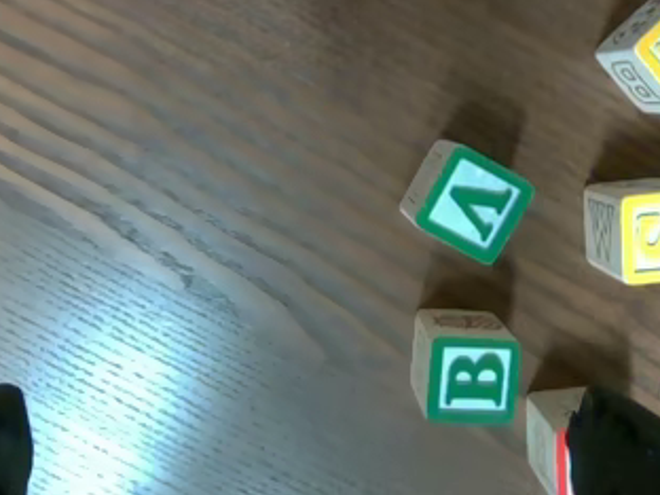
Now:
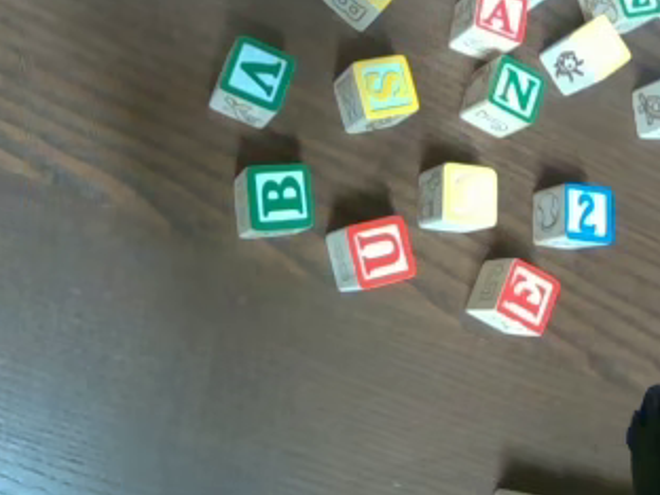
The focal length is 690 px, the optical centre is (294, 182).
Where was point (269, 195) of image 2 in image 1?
[458, 376]
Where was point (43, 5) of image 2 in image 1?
[194, 49]
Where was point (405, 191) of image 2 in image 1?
[653, 349]
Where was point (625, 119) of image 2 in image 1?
out of view
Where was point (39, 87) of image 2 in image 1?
[180, 165]
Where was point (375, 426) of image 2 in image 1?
out of view
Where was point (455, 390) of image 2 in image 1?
out of view
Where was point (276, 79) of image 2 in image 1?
[499, 215]
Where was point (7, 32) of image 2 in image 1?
[146, 86]
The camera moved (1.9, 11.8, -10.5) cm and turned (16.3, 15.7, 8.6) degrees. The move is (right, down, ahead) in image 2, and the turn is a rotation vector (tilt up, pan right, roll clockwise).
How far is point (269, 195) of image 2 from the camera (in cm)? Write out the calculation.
In image 1: (458, 376)
Lens distortion: small
Without the rotation = (458, 376) rotated by (-16.3, -15.7, -8.6) degrees = (319, 586)
Parallax in y = 586 - 195 = 391 px
Pixels from centre = 586 - 182 = 404 px
Depth = (focal length * move down - pixels from centre * move ahead) / parallax = (690 * 11.8 - 404 * (-10.5)) / 391 = (8142 - (-4242)) / 391 = 12384 / 391 = 31.7 cm
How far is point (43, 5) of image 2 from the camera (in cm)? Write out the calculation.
In image 1: (194, 49)
Lens distortion: small
Without the rotation = (194, 49) rotated by (-16.3, -15.7, -8.6) degrees = (-16, 278)
Parallax in y = 278 - 5 = 273 px
Pixels from centre = 278 - 182 = 96 px
Depth = (focal length * move down - pixels from centre * move ahead) / parallax = (690 * 11.8 - 96 * (-10.5)) / 273 = (8142 - (-1008)) / 273 = 9150 / 273 = 33.5 cm
